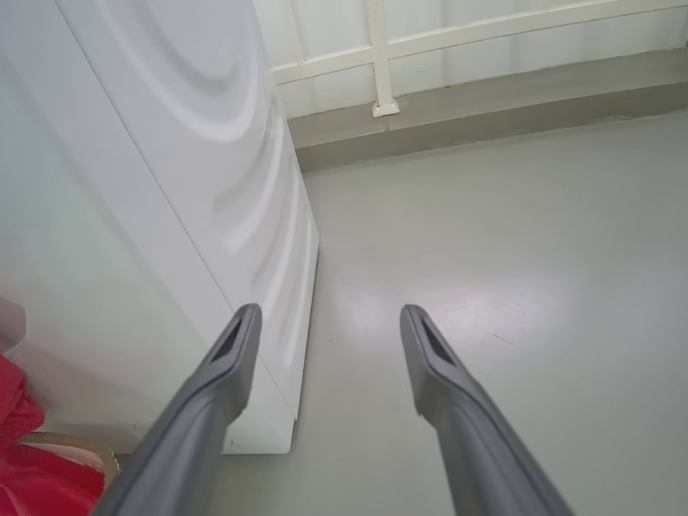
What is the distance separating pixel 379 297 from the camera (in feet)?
2.001

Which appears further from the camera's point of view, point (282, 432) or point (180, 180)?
point (282, 432)

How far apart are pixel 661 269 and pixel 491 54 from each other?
0.791 metres

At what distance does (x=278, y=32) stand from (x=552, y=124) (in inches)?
30.09

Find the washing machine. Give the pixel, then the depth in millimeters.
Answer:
(147, 214), 211 millimeters

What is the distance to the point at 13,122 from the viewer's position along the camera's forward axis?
0.143 metres

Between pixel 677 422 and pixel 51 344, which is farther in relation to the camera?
pixel 677 422

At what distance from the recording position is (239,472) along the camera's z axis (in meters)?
0.425

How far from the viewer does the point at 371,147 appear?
97.6 cm

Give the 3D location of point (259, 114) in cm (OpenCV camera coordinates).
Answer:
(-10.8, -18.4, 44.0)

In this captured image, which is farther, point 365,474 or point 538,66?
point 538,66

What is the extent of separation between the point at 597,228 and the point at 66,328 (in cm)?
76.6

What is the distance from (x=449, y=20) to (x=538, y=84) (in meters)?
0.300

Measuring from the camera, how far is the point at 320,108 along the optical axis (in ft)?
3.519

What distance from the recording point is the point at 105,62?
18.4 centimetres

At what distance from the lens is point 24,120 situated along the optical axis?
14.3cm

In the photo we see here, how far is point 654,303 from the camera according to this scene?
50.3cm

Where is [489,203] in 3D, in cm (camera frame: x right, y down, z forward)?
(30.2, -11.2, 75.0)
